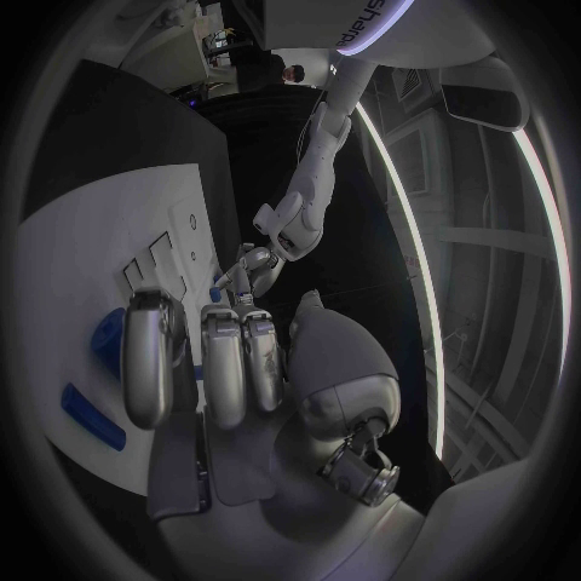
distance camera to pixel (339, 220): 100.8 cm
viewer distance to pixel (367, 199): 106.6 cm
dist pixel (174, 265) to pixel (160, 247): 3.2 cm
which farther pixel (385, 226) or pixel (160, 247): pixel (385, 226)
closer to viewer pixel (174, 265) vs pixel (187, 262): pixel (174, 265)
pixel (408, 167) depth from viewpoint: 180.5 cm
